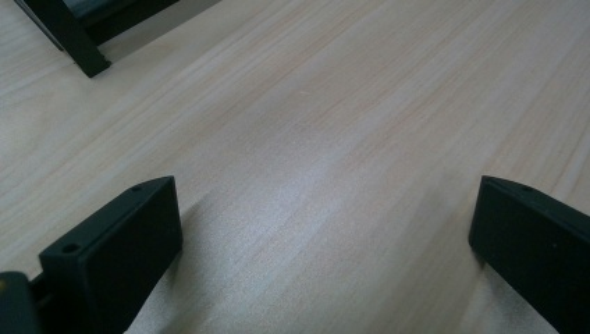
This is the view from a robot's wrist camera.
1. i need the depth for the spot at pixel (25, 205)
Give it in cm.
About 13.7cm from the camera.
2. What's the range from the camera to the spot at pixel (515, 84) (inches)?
Somewhere near 6.6in.
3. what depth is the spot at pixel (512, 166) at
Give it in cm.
About 14.0cm.
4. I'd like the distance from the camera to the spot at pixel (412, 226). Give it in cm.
Close to 12.8cm.
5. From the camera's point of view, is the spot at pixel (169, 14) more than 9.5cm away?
yes
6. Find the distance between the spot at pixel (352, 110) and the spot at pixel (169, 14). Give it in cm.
~14.9cm
